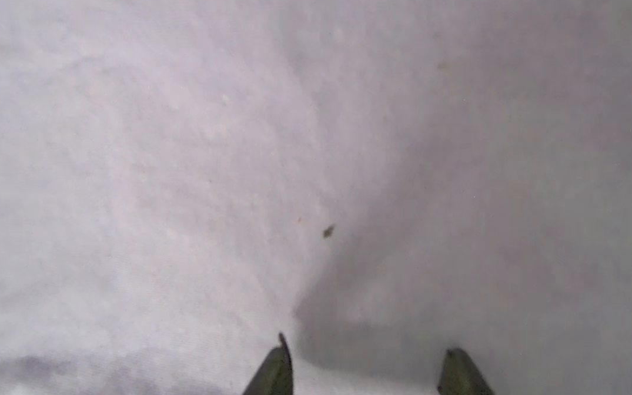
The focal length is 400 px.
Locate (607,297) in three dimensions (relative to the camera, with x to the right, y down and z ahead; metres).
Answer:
(0.065, 0.021, 0.086)

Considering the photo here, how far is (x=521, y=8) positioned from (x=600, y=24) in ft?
0.053

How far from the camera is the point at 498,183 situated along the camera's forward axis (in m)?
0.086

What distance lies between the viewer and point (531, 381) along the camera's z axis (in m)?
0.096

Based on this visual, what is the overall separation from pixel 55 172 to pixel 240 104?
0.059 meters

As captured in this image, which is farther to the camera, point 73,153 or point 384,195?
point 73,153

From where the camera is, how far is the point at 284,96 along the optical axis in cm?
9.6

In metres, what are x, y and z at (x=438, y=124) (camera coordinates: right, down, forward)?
(0.028, -0.016, 0.087)

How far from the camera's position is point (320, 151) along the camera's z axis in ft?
0.320

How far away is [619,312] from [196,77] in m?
0.112

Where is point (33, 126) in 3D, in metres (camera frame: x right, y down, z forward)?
(-0.077, -0.020, 0.119)

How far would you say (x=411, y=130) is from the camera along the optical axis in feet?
0.293

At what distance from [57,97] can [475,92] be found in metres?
0.110

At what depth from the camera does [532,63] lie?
78 mm

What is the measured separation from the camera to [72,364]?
0.451ft

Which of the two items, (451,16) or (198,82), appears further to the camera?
(198,82)

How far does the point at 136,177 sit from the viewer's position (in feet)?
0.373

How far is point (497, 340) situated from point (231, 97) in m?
0.085

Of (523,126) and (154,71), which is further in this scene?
(154,71)

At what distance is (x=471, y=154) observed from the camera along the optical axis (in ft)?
0.285

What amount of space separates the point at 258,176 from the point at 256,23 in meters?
0.035
